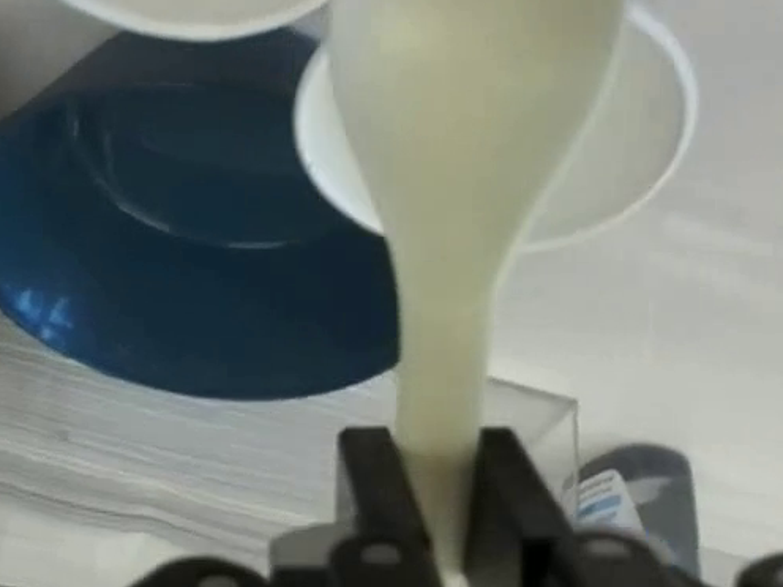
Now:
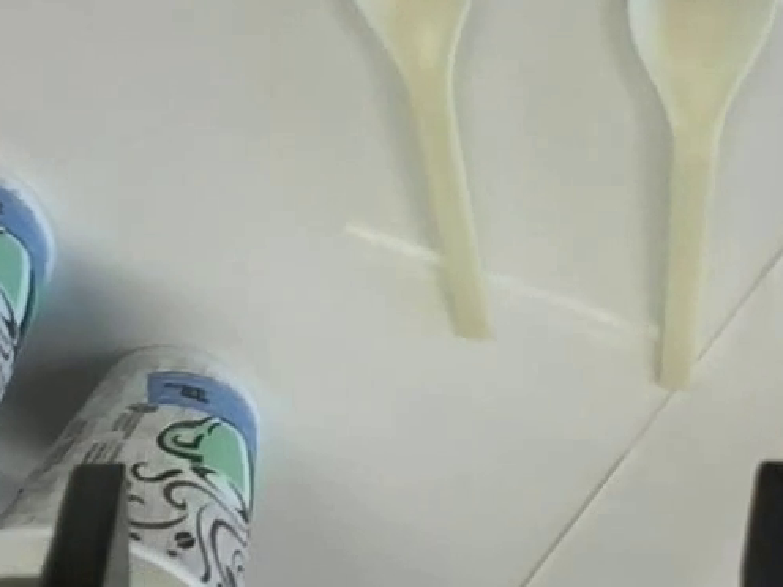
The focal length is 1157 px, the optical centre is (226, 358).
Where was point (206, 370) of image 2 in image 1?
out of view
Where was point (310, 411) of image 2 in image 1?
out of view
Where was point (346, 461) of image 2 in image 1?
out of view
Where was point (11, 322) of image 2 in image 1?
out of view
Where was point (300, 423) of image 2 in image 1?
out of view
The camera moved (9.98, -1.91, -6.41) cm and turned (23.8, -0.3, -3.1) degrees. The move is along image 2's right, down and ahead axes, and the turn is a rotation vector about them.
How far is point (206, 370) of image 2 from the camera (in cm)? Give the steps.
Match in image 1: out of view, so can't triangulate
Estimated depth ≈ 39.3 cm
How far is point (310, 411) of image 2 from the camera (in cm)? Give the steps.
Match in image 1: out of view, so can't triangulate
Estimated depth ≈ 40.8 cm
